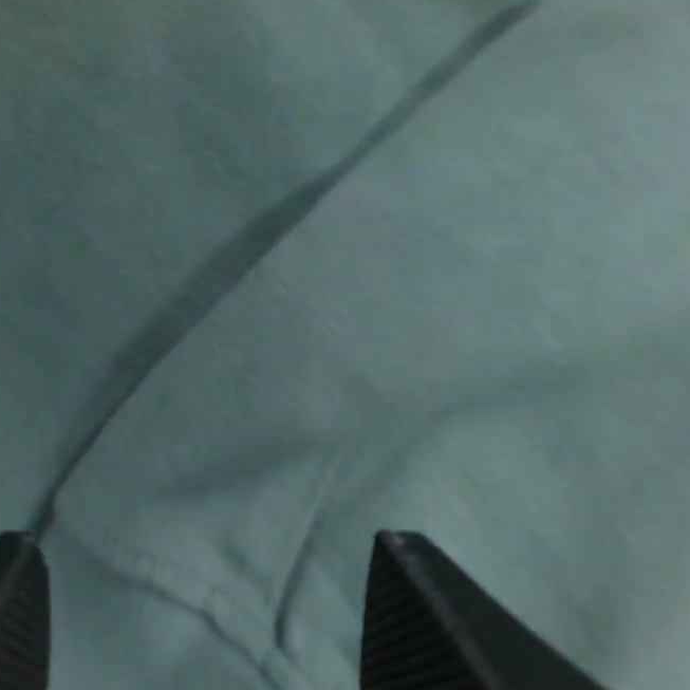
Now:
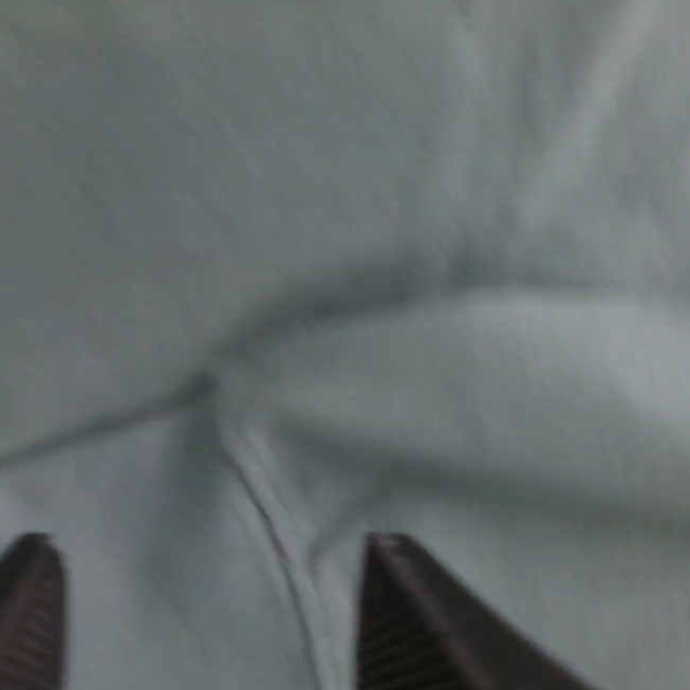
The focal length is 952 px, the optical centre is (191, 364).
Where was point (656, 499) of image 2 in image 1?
out of view
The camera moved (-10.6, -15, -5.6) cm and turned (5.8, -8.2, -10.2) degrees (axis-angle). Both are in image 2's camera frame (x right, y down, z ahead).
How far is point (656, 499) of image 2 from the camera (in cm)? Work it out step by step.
Match in image 1: out of view, so can't triangulate
Estimated depth ≈ 17.5 cm
